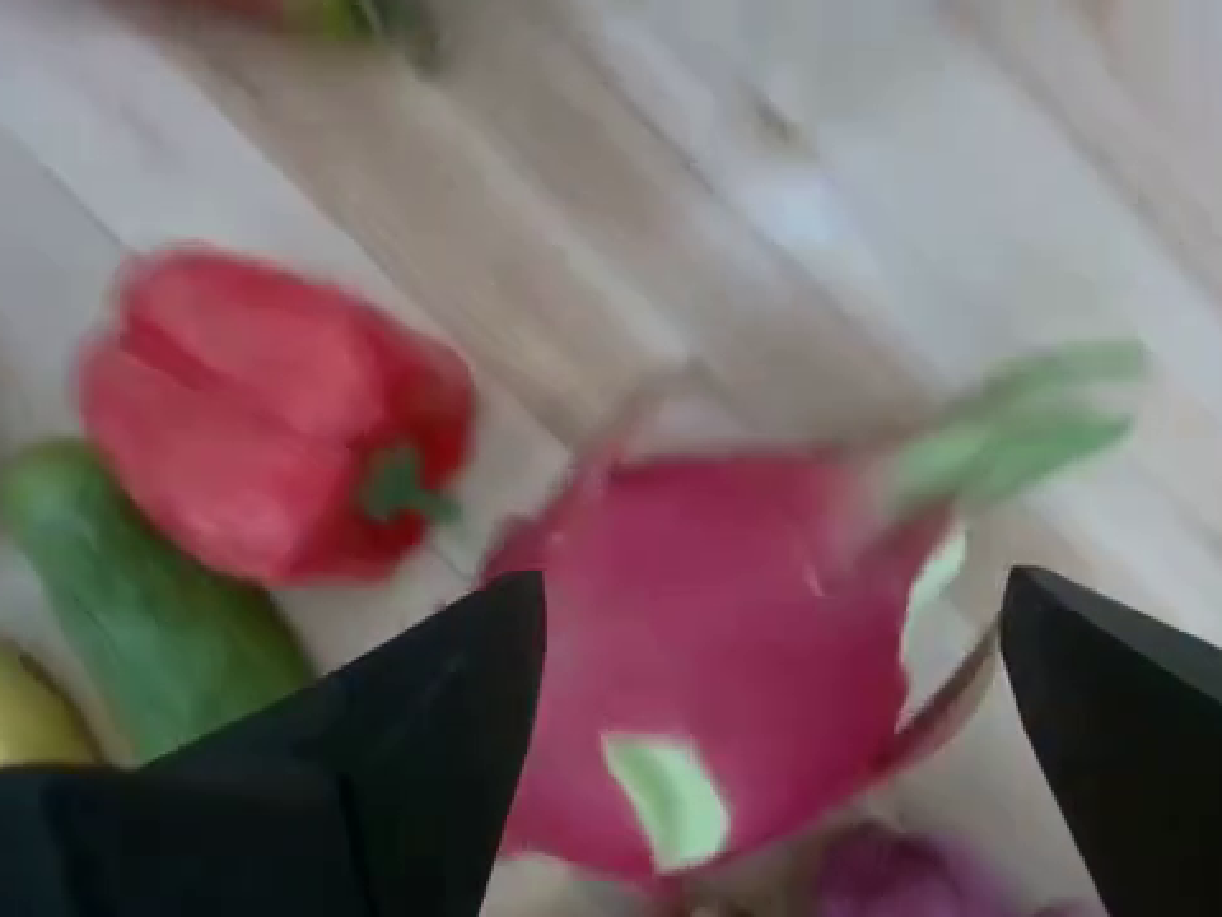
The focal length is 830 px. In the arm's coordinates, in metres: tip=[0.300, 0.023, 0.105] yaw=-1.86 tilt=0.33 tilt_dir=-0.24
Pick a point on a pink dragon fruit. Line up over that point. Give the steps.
Pink dragon fruit: at (729, 648)
Going straight down, the gripper lands at: (754, 552)
Gap right in the image: about -0.004 m
Gap up in the image: about -0.017 m
Image right, in the arm's axes = (cos(yaw), sin(yaw)) = (cos(-1.86), sin(-1.86)) = (-0.285, -0.958)
Image up, in the arm's axes = (-sin(yaw), cos(yaw)) = (0.958, -0.285)
Move = gap right * image right + gap up * image up = -0.004 * (-0.285, -0.958) + (-0.017) * (0.958, -0.285) = (-0.015, 0.009) m
New position = tip + move = (0.300, 0.023) + (-0.015, 0.009) = (0.285, 0.032) m
Distance to move = sqrt((-0.015)^2 + 0.009^2) = 0.017 m
Lined up already (within 0.02 m)? 0.017 < 0.02, so yes
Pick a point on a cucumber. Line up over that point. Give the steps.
Cucumber: at (131, 599)
Going straight down, the gripper lands at: (754, 552)
Gap right in the image: about -0.147 m
Gap up in the image: about -0.018 m
Image right, in the arm's axes = (cos(yaw), sin(yaw)) = (cos(-1.86), sin(-1.86)) = (-0.285, -0.958)
Image up, in the arm's axes = (-sin(yaw), cos(yaw)) = (0.958, -0.285)
Move = gap right * image right + gap up * image up = -0.147 * (-0.285, -0.958) + (-0.018) * (0.958, -0.285) = (0.025, 0.146) m
New position = tip + move = (0.300, 0.023) + (0.025, 0.146) = (0.325, 0.169) m
Distance to move = sqrt(0.025^2 + 0.146^2) = 0.148 m
Lined up already (within 0.02 m)? 0.148 >= 0.02, so no
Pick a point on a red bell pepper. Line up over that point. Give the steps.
Red bell pepper: at (258, 419)
Going straight down, the gripper lands at: (754, 552)
Gap right in the image: about -0.103 m
Gap up in the image: about 0.026 m
Image right, in the arm's axes = (cos(yaw), sin(yaw)) = (cos(-1.86), sin(-1.86)) = (-0.285, -0.958)
Image up, in the arm's axes = (-sin(yaw), cos(yaw)) = (0.958, -0.285)
Move = gap right * image right + gap up * image up = -0.103 * (-0.285, -0.958) + 0.026 * (0.958, -0.285) = (0.054, 0.091) m
New position = tip + move = (0.300, 0.023) + (0.054, 0.091) = (0.354, 0.114) m
Distance to move = sqrt(0.054^2 + 0.091^2) = 0.106 m
Lined up already (within 0.02 m)? 0.106 >= 0.02, so no
